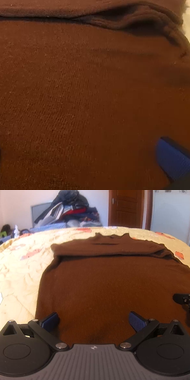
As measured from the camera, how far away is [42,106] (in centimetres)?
16.6

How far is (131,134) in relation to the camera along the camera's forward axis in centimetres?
15.3

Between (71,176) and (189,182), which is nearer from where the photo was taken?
(189,182)

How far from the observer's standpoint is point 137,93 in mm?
182

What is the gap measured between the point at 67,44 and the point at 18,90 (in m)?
0.074

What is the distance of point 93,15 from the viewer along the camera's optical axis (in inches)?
10.36

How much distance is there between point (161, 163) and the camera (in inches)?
5.08

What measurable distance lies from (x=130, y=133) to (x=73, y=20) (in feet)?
0.542

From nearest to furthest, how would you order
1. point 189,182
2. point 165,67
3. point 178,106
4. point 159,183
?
1. point 189,182
2. point 159,183
3. point 178,106
4. point 165,67

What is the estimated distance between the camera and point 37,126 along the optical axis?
0.152 meters

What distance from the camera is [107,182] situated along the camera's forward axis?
0.414ft

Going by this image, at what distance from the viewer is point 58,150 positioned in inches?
5.50

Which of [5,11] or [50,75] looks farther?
[5,11]

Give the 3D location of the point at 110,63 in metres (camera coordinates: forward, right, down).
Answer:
(0.208, 0.014, -0.027)

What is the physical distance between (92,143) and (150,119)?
0.045m

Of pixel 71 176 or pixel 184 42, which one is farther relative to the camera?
pixel 184 42

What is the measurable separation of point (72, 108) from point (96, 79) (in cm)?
3.7

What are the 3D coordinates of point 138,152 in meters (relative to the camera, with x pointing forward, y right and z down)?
(0.142, 0.026, 0.035)

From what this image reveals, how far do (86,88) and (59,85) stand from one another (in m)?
0.021

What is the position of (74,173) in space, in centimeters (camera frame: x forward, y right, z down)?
(12.9, -1.1, 4.4)

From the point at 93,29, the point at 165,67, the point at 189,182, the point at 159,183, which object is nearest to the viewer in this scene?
the point at 189,182

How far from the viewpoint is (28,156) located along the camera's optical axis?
13.4 centimetres

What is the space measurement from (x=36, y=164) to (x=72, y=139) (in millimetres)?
28
